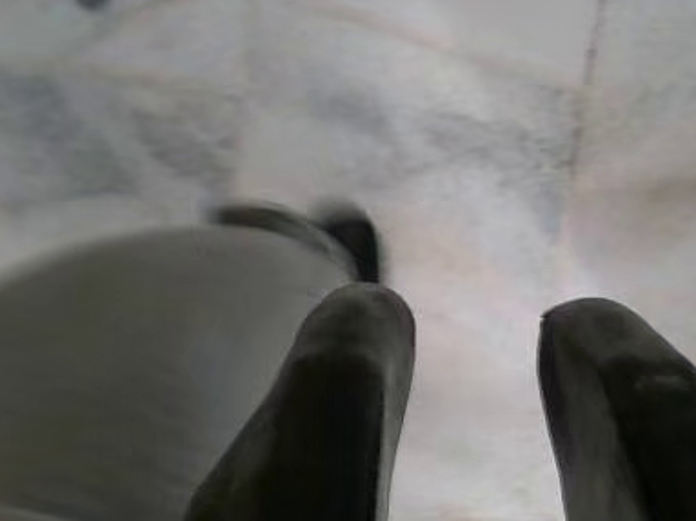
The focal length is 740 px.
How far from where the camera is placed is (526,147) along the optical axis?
2.009 feet

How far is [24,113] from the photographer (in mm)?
638

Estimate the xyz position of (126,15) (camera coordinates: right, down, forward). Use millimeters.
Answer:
(-180, -200, 625)

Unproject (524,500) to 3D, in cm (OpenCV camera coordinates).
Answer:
(15.6, 21.3, 63.4)

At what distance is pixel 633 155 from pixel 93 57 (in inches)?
17.97

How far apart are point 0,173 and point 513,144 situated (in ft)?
1.40

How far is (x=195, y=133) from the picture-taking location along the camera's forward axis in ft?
2.06

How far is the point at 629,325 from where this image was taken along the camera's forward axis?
0.08m

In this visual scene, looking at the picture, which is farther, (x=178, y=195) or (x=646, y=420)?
(x=178, y=195)

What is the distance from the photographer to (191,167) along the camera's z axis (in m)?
0.63

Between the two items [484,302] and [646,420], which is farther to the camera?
[484,302]

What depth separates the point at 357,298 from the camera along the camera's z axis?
8.9 cm

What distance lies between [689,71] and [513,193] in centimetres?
18.2

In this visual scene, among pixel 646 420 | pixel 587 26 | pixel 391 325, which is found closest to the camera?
pixel 646 420

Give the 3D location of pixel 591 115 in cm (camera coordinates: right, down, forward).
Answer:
(20.5, -12.3, 60.8)

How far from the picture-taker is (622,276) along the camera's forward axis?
2.016 feet

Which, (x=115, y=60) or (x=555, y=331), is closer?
(x=555, y=331)

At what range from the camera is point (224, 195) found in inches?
24.81

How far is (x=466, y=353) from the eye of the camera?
627mm

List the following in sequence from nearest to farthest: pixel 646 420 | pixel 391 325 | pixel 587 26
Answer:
pixel 646 420 < pixel 391 325 < pixel 587 26

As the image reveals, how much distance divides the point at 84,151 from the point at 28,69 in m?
0.08

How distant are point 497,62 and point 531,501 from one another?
1.256 feet

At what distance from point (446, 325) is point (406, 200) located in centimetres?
11.2
